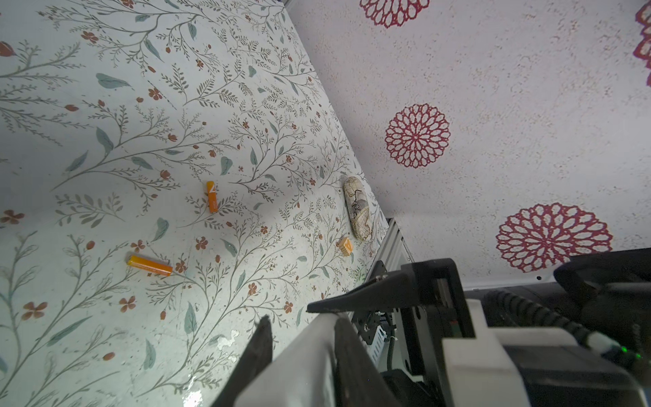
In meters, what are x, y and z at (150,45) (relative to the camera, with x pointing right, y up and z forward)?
(-0.223, 0.210, 0.328)

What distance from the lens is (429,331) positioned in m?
0.137

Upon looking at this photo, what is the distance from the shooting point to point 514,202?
1.969 ft

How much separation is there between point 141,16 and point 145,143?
19.3 cm

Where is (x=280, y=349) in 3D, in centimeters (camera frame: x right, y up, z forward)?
(-3.8, -20.5, 33.7)

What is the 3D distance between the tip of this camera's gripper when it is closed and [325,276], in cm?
37.1

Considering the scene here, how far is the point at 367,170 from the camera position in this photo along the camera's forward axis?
0.773m

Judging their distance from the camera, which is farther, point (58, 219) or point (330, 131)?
point (330, 131)

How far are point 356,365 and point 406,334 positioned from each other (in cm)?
12.4

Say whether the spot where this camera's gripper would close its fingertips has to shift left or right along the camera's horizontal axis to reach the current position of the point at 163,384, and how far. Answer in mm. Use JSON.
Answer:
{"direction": "left", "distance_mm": 144}

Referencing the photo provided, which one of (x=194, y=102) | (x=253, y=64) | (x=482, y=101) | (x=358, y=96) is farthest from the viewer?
(x=358, y=96)

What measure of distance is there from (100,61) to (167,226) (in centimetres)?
20.4

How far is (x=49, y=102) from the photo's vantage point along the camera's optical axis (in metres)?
0.231

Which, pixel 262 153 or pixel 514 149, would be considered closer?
pixel 262 153

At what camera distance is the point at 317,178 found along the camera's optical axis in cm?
53.0

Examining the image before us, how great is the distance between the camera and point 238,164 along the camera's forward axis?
378mm

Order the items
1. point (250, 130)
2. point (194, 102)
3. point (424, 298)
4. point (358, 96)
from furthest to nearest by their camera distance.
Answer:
point (358, 96) > point (250, 130) > point (194, 102) > point (424, 298)

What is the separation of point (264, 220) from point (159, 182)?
0.517ft

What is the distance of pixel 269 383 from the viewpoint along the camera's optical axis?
0.061 m

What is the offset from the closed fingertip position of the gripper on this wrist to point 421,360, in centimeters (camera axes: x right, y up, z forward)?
(7.9, -5.1, 6.0)

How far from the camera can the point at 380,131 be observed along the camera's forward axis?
2.308 feet

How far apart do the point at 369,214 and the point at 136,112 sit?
1.621 feet

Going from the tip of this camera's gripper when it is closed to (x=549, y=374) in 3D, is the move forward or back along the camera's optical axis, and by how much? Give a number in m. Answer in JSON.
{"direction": "back", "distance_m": 0.027}

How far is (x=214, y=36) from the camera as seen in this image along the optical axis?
0.423 metres

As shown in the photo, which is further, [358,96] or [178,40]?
[358,96]

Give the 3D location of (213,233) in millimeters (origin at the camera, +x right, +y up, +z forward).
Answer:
(-128, -42, 315)

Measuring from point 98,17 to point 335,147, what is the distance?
49.0cm
